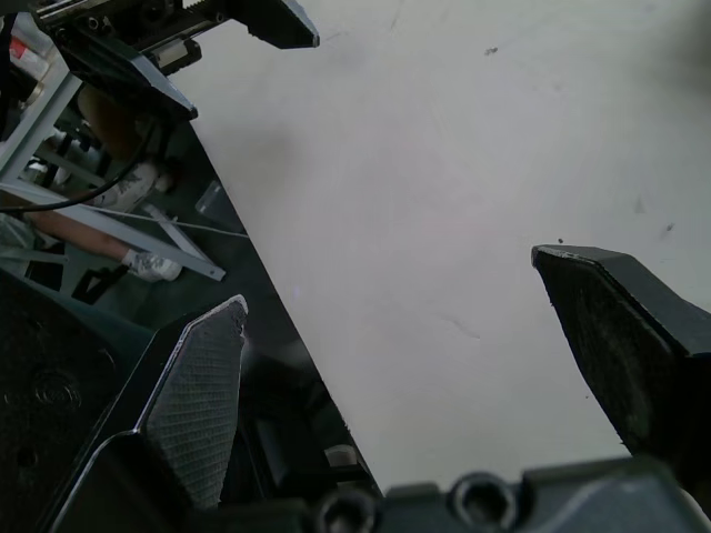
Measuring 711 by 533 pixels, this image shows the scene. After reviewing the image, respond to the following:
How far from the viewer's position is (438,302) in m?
0.16

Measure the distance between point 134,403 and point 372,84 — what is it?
8.39 inches

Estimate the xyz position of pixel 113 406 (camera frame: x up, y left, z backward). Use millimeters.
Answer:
(-21, 36, -65)

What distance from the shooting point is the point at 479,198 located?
0.17 m

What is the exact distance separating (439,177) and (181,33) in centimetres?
15.1

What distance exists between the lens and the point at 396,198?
194 mm

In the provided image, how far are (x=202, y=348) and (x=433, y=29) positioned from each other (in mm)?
218

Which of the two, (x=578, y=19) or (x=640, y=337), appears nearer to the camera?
(x=640, y=337)

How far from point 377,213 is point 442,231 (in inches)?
1.36

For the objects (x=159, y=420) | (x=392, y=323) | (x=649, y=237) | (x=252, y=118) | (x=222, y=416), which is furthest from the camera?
(x=252, y=118)

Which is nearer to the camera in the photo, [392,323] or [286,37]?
[392,323]

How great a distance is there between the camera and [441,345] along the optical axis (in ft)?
0.50

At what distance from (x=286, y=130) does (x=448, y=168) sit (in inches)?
4.46

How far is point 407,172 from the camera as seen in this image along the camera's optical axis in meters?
0.20

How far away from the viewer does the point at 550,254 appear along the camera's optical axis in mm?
95

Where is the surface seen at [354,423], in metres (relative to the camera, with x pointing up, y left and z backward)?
(-0.058, 0.000, -0.158)

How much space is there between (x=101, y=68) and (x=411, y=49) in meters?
0.15

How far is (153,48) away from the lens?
8.44 inches

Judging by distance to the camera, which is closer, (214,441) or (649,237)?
(214,441)

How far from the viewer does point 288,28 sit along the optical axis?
0.21m

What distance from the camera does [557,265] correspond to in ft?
0.30

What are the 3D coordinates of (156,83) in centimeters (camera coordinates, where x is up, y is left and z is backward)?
(8.0, 8.8, -19.2)

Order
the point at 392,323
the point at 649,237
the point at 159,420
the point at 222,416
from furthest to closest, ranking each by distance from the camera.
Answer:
the point at 392,323
the point at 649,237
the point at 222,416
the point at 159,420
